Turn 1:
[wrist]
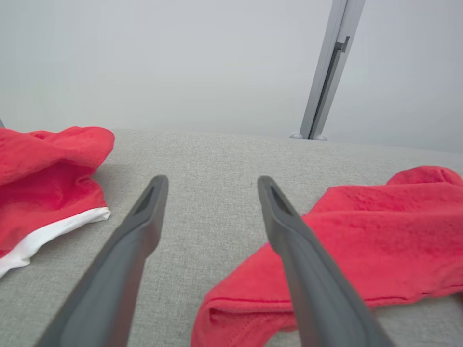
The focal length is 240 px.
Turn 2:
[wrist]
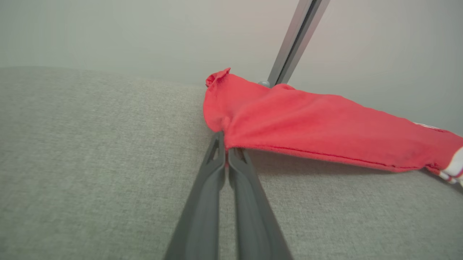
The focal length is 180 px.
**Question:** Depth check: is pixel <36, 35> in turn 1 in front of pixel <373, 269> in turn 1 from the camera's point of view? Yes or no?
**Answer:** no

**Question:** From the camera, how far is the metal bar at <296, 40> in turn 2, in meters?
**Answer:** approximately 0.451m

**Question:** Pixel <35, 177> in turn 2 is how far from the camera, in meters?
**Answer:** approximately 0.122m

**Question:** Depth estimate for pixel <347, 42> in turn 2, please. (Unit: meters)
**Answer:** approximately 0.442m

